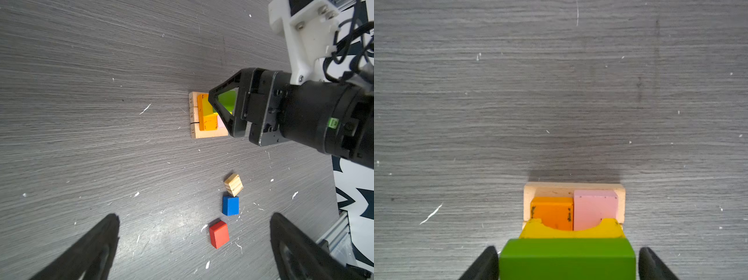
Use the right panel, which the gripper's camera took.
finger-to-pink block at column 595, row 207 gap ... 3.9 cm.
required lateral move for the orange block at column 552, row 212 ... Left.
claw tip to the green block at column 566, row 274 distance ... 1.1 cm.
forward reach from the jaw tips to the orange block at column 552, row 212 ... 3.5 cm.
